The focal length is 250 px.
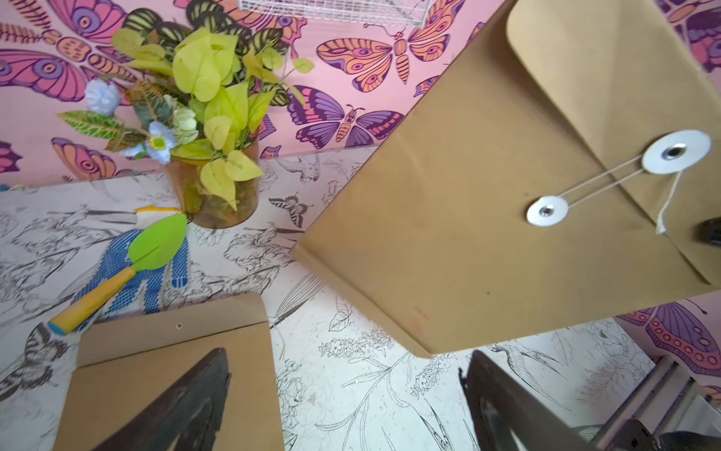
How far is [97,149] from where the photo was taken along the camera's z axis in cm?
46.7

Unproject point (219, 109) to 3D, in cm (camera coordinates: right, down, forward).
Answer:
(-19.6, -15.9, 38.6)

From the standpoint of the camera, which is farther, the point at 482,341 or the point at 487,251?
the point at 482,341

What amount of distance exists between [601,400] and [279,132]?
0.804 meters

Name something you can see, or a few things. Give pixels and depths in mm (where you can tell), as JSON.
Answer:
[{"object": "blue glove", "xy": [113, 258], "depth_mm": 409}, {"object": "string", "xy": [667, 199]}, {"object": "green trowel", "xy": [156, 243], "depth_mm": 426}]

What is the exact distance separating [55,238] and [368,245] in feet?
1.713

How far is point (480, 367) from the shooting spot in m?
0.084

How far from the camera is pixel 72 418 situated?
0.967 ft

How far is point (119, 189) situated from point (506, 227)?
0.631 m

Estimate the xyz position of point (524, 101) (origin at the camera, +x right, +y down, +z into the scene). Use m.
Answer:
(0.104, -0.066, 0.149)

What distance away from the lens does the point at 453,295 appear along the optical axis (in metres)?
0.227

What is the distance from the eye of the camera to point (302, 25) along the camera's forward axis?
0.475m

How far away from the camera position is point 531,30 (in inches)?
4.98

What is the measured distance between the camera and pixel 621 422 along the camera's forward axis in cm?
42.9

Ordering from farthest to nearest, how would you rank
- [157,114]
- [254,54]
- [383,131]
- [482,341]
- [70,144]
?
[383,131] → [70,144] → [254,54] → [157,114] → [482,341]

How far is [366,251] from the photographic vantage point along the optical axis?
9.53 inches

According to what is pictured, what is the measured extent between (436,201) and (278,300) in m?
0.331
